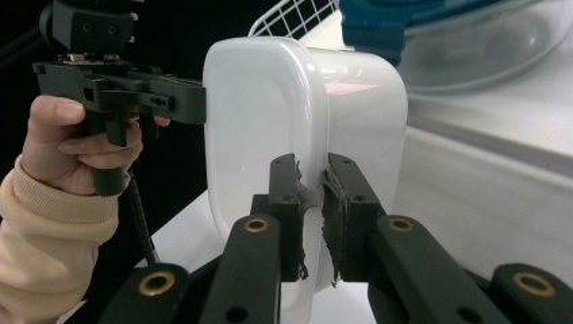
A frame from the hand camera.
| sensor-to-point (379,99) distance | 139 mm |
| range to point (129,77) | 224 mm |
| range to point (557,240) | 274 mm |
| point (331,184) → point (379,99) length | 68 mm |
